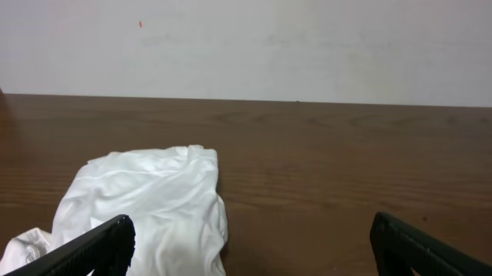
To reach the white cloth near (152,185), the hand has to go left.
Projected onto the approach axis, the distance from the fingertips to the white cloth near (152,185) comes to 0.158 m.
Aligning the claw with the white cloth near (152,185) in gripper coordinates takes 0.107 m to the left and 0.100 m down.
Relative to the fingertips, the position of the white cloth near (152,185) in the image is higher.
